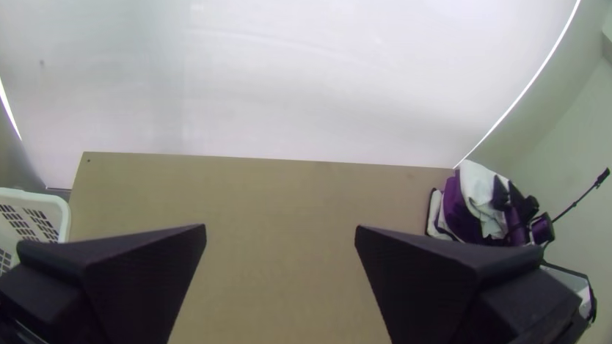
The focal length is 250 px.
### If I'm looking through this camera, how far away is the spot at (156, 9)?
About 0.365 meters.

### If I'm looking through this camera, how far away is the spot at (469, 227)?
About 0.559 meters.

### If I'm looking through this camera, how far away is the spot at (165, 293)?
About 0.067 meters.

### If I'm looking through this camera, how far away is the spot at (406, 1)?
About 0.480 meters.

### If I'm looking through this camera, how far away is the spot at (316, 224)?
About 0.540 meters.

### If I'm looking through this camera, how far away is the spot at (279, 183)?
About 0.567 meters.

